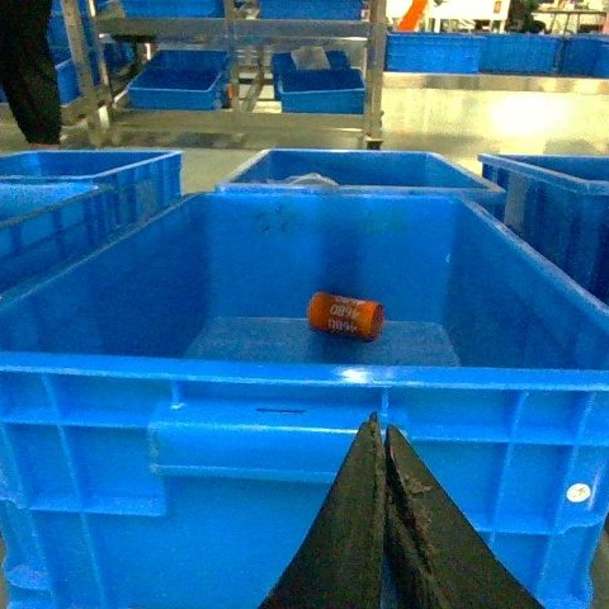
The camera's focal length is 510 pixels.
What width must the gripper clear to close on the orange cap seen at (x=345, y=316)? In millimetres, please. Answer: 40 millimetres
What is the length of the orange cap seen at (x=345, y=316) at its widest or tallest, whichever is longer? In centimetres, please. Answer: 8.7 centimetres
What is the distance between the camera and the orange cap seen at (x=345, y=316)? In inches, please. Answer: 22.4 inches
